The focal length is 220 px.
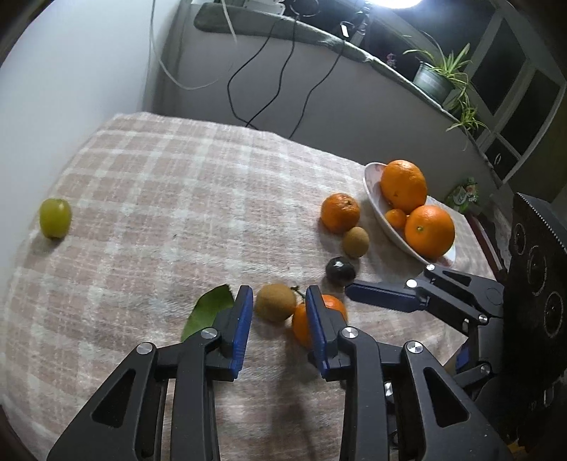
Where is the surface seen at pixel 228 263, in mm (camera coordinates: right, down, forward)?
(-38, 20, 156)

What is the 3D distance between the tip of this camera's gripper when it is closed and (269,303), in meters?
0.010

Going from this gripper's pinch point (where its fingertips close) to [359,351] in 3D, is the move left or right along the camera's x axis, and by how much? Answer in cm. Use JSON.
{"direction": "right", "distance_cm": 2.9}

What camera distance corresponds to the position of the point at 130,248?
0.132 metres

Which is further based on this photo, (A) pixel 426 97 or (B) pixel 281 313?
(A) pixel 426 97

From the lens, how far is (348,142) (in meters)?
0.599

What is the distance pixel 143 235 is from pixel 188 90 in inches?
18.68

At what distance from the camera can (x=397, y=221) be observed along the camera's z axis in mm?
235

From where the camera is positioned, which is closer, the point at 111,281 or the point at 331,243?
the point at 111,281

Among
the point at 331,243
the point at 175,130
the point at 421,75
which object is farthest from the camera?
the point at 421,75

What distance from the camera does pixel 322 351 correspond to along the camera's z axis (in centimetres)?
7.3

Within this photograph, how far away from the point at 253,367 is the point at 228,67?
550 millimetres

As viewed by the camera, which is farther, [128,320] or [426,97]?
[426,97]

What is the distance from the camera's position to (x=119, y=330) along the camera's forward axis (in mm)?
98

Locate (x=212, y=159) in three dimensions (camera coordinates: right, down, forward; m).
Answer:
(-0.072, -0.082, 0.216)

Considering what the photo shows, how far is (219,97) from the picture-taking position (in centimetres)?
44.3

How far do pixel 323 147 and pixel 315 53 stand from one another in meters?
0.292

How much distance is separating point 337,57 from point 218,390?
612 mm

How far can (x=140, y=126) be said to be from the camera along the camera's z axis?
0.210 m

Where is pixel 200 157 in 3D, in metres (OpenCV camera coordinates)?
(-0.084, -0.083, 0.211)

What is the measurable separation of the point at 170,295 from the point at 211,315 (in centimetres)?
3.0

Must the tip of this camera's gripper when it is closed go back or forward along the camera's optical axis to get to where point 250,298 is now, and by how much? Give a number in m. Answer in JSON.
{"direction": "back", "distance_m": 0.020}

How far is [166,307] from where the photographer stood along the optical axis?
0.120 m

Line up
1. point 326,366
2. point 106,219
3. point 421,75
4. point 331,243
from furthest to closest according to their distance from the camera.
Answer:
1. point 421,75
2. point 331,243
3. point 106,219
4. point 326,366

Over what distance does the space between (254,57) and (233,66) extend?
52mm

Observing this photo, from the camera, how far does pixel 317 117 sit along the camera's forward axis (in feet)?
1.731

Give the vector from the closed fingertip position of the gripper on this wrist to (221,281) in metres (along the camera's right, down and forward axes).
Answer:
(-0.040, -0.003, 0.015)
